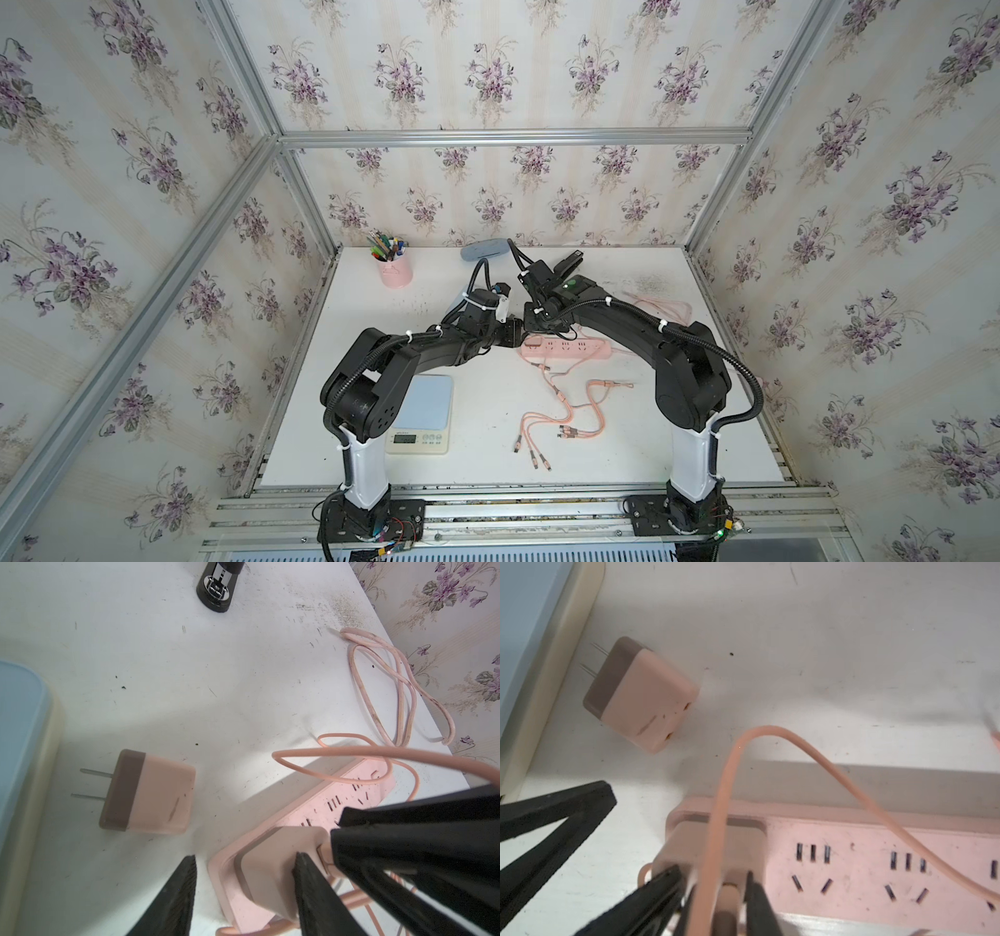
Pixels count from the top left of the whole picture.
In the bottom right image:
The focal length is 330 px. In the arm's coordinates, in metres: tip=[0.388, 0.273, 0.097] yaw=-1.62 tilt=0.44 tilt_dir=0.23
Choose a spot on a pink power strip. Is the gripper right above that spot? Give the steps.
Pink power strip: pixel (958, 862)
Going straight down, the gripper lands at: (726, 902)
Offset right in the image ≈ 0.097 m
Offset up in the image ≈ -0.010 m, ignoring height (the point only appears above the landing spot because of the viewpoint)
Image right, in the arm's axes = (cos(yaw), sin(yaw)) = (cos(-1.62), sin(-1.62)) = (-0.049, -0.999)
Image up, in the arm's axes = (-sin(yaw), cos(yaw)) = (0.999, -0.049)
Move = offset right · image right + offset up · image up = 0.097 · (-0.049, -0.999) + (-0.010) · (0.999, -0.049) = (-0.015, -0.096) m
Target = tip + move = (0.388, 0.273) + (-0.015, -0.096) = (0.373, 0.177) m
Distance to move = √((-0.015)² + (-0.096)²) = 0.097 m
Lined up (within 0.02 m)? 0.097 ≥ 0.02, so no
